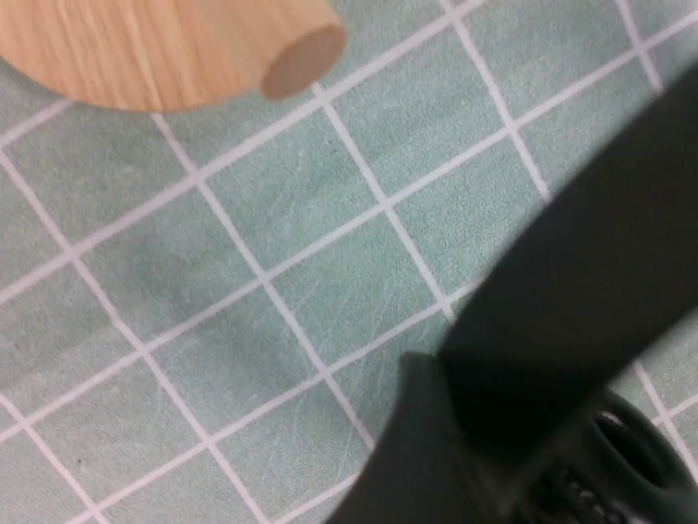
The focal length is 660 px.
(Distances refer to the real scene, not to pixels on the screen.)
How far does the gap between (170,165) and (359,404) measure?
9.7 centimetres

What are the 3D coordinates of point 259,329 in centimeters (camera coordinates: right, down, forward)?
(-2.7, 1.9, 21.3)

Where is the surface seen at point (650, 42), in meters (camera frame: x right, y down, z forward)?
(0.094, -0.070, 0.204)

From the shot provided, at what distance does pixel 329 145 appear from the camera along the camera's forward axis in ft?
0.672

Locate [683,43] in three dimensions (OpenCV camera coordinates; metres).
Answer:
(0.105, -0.070, 0.204)

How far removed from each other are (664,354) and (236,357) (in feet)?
0.462

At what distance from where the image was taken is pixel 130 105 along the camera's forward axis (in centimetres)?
18.4

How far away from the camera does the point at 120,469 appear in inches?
8.62

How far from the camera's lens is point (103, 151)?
0.663 ft

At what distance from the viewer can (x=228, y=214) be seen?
0.207 meters

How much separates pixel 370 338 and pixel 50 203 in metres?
0.108

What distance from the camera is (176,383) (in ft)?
0.705

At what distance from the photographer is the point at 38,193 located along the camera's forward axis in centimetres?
20.3

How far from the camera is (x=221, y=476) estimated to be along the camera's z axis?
221 millimetres

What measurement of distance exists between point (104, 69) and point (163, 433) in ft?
0.375

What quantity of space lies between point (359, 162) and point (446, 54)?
42mm

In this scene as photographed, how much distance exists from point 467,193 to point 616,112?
0.170 ft

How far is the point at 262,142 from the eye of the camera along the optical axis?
20.4 centimetres
